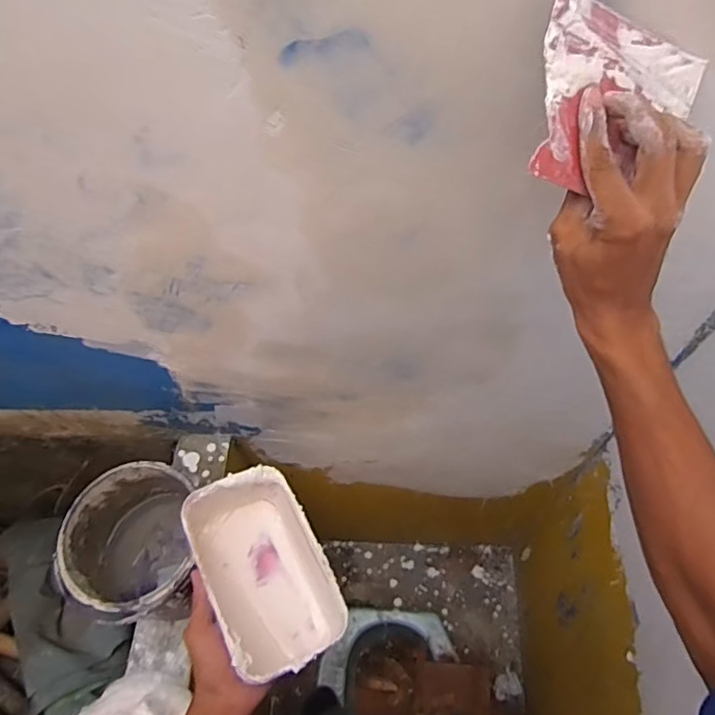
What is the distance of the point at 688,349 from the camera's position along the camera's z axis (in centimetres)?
67.6

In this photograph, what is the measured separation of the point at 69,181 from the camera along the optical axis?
0.50 meters

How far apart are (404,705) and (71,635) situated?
0.85 metres

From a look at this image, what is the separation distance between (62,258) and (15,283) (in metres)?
0.09

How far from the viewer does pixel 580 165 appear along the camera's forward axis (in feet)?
1.15

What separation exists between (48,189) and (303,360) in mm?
355

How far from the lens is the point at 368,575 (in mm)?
1561

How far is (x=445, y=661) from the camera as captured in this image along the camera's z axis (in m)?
1.44

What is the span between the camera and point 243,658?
0.48 meters

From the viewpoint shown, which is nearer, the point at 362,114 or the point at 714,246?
the point at 362,114

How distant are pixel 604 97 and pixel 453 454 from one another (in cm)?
77.5

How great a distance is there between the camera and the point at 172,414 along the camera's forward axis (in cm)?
92.5

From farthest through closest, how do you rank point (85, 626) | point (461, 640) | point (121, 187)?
point (461, 640)
point (85, 626)
point (121, 187)

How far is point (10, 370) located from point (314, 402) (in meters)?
0.50

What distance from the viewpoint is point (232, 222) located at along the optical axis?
529 mm

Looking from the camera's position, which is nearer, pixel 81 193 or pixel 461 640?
pixel 81 193

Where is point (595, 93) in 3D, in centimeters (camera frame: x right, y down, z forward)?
(14.4, -16.0, 34.0)

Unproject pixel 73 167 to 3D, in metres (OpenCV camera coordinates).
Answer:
(-0.246, -0.164, 0.486)

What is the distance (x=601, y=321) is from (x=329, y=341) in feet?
1.29

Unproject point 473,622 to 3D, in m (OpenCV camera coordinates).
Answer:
(0.309, 0.709, 1.501)

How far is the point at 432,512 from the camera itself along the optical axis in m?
1.62

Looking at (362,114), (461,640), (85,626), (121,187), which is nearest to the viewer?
(362,114)

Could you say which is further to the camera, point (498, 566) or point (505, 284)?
point (498, 566)
